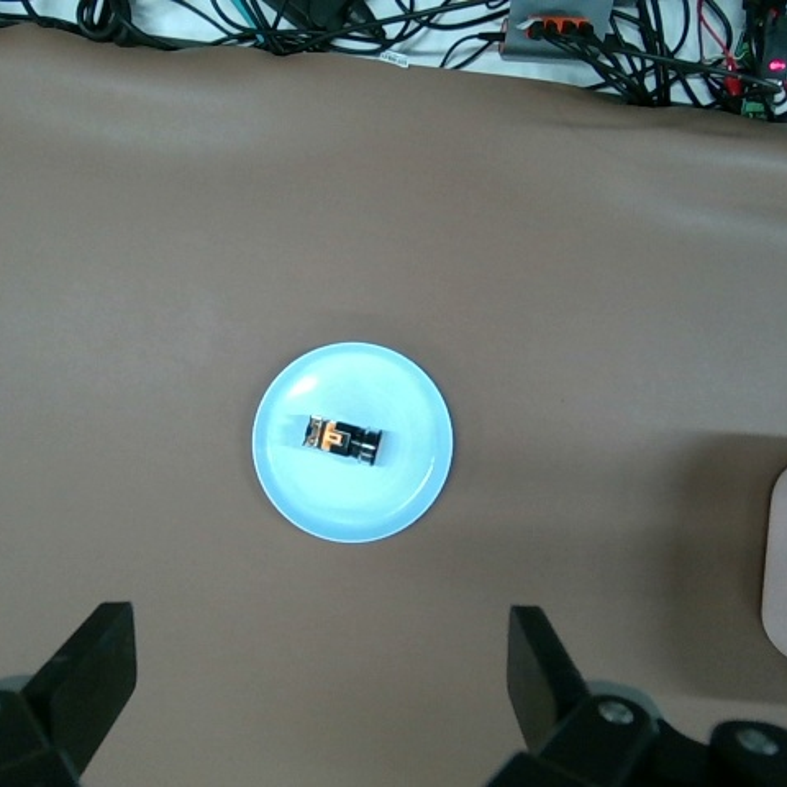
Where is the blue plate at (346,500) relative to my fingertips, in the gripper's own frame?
4 mm left, then 72 mm down, then 436 mm forward
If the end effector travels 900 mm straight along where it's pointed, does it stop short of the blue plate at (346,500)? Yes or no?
no
